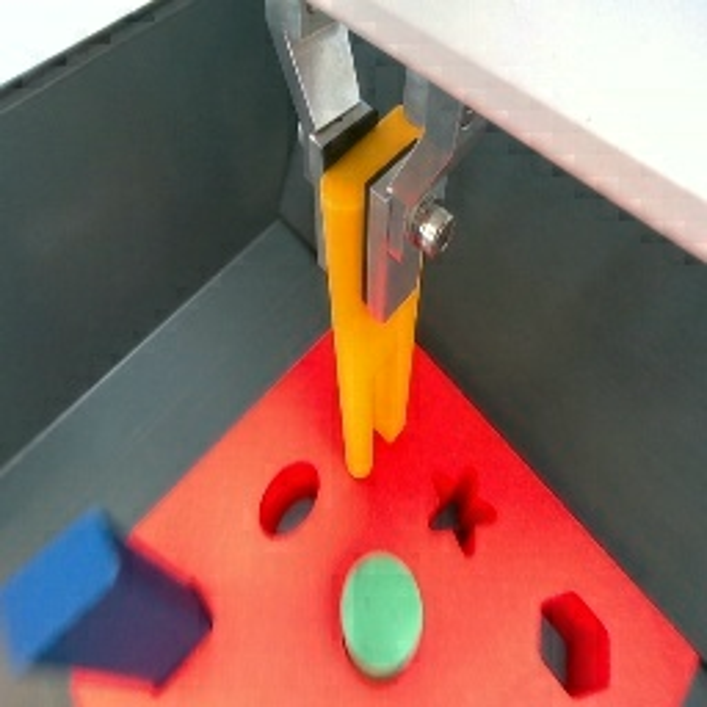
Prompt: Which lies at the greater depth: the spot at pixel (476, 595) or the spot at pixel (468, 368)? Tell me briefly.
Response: My answer is the spot at pixel (468, 368).

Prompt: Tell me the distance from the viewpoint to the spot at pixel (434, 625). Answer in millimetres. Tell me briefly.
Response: Somewhere near 213 mm.

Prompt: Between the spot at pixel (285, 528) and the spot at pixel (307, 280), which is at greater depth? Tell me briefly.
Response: I think the spot at pixel (307, 280).

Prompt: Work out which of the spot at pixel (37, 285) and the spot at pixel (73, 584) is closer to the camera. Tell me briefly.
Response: The nearer one is the spot at pixel (73, 584).

